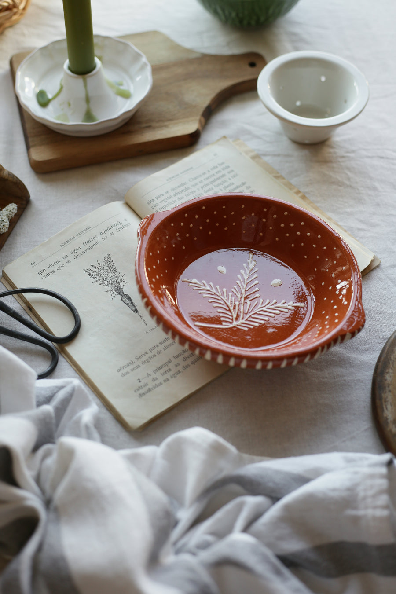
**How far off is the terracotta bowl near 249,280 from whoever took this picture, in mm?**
521 mm.

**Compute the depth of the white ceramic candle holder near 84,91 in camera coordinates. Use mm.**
583 mm.

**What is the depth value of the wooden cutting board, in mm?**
625 mm.

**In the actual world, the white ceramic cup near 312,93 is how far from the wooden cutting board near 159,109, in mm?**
128 mm.

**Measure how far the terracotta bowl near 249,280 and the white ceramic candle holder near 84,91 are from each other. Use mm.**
206 mm.

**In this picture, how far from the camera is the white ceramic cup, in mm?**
620 mm.

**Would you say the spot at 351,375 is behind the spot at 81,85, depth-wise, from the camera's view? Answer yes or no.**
No.

